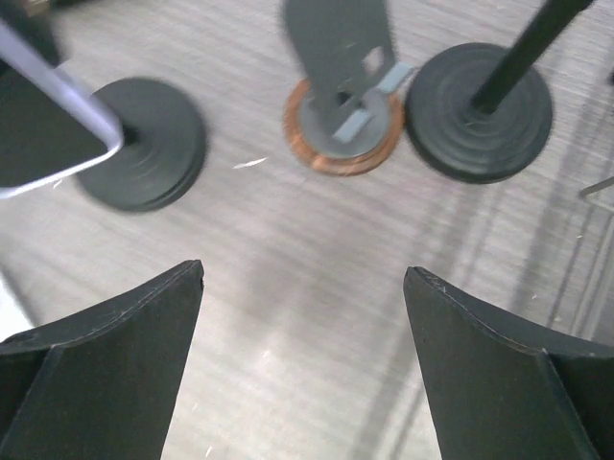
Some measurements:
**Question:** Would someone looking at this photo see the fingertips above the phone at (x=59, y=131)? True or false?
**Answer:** False

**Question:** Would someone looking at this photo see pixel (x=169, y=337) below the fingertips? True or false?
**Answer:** True

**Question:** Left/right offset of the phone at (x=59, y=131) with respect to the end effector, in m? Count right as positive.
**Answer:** -0.109

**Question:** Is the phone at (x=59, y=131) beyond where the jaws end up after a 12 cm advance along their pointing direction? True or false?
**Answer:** False

